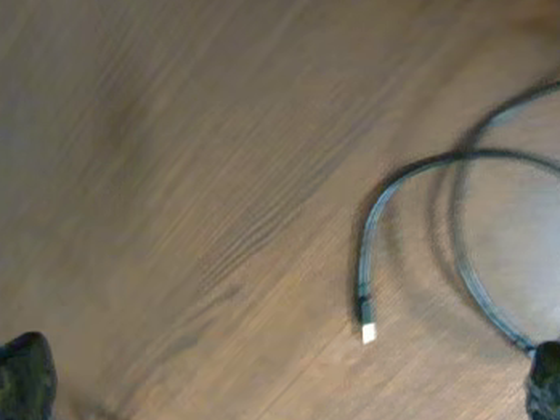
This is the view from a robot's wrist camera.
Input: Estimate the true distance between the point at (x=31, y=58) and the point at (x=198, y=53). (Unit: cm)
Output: 14.9
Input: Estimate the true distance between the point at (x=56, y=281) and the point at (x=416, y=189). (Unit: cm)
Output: 30.0
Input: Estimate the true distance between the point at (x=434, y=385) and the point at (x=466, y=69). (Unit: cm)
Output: 21.8
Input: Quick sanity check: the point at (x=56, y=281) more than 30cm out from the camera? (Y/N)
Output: Y
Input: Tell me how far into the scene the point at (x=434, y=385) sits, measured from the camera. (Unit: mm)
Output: 365
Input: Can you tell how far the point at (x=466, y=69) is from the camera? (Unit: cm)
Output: 33.9
